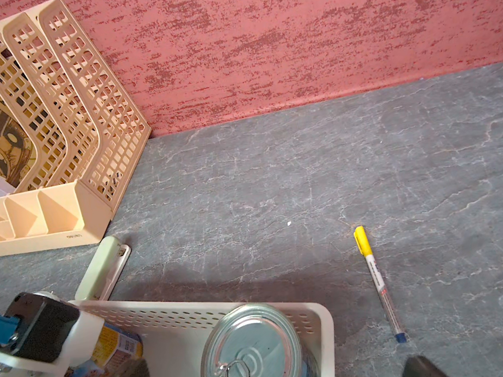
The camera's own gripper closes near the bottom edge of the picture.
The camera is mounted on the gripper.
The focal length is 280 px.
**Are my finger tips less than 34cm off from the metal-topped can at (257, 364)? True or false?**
True

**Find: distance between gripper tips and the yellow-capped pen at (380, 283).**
Distance is 26.8cm.

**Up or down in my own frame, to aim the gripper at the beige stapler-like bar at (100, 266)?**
Shift down.

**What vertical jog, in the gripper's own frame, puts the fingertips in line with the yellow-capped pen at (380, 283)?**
It's 12.4cm down in the gripper's frame.

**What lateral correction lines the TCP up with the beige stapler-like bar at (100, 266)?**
I'd say 26.8cm left.

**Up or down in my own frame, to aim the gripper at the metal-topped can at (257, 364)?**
The gripper should go down.

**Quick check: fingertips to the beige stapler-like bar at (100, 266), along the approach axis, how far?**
Around 28.7cm forward.

